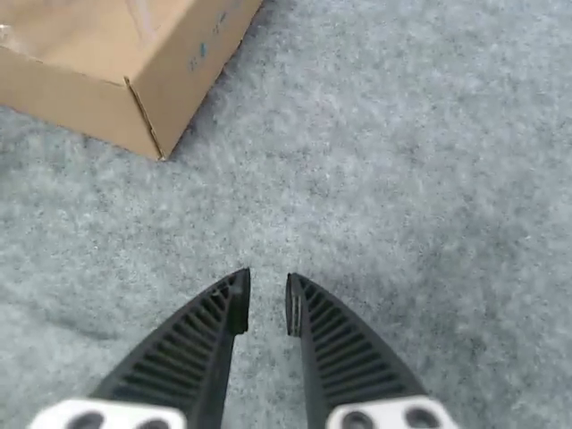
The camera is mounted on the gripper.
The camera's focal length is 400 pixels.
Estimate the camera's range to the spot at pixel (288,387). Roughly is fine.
16 centimetres
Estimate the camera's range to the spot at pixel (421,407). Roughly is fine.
8 centimetres
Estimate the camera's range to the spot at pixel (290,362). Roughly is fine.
16 centimetres
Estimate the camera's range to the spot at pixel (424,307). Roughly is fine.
17 centimetres
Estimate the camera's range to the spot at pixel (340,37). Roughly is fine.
24 centimetres
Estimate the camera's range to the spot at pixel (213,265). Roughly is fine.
17 centimetres
